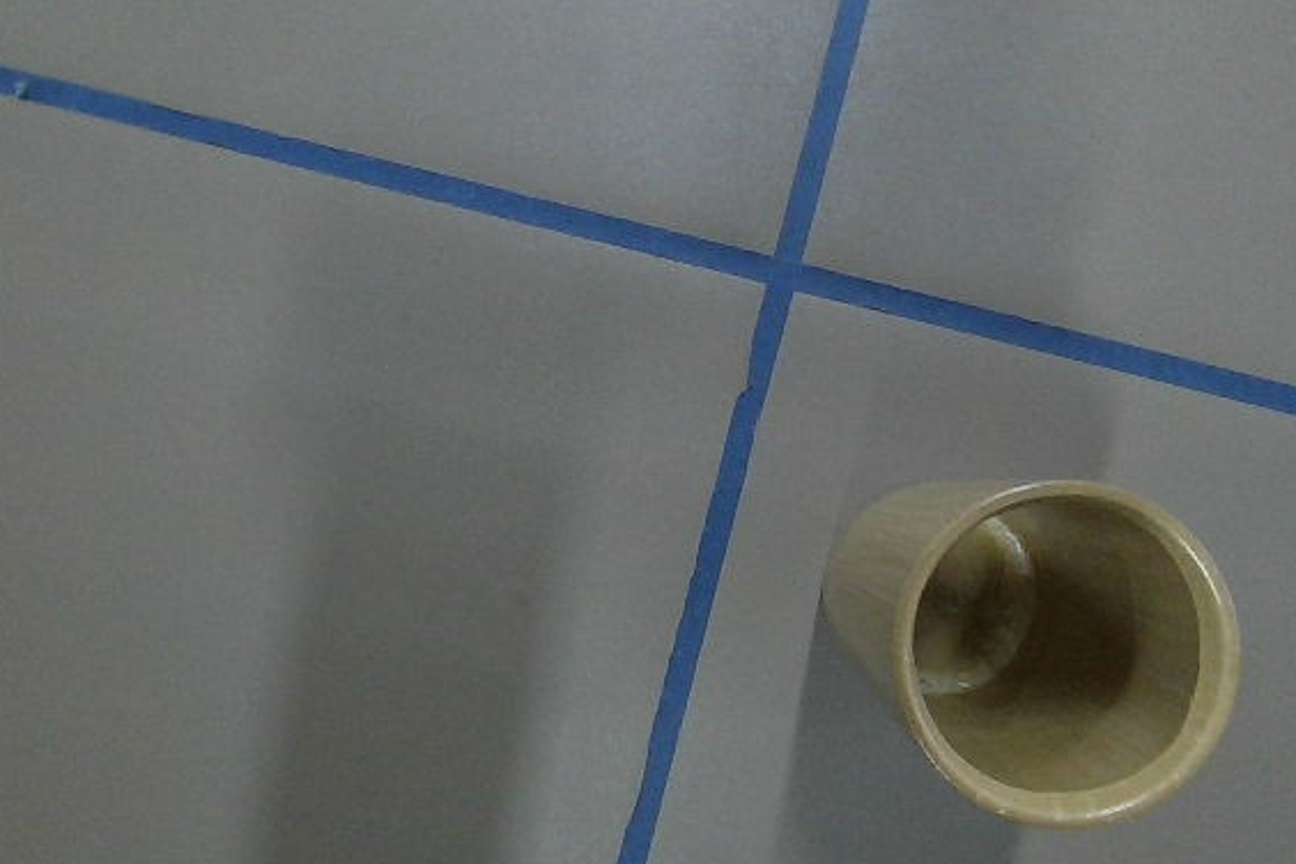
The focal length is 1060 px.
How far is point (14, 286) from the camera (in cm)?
38.7
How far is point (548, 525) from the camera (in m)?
0.383
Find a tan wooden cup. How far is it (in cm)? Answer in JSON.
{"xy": [1046, 626], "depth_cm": 37.0}
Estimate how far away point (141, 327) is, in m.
0.386
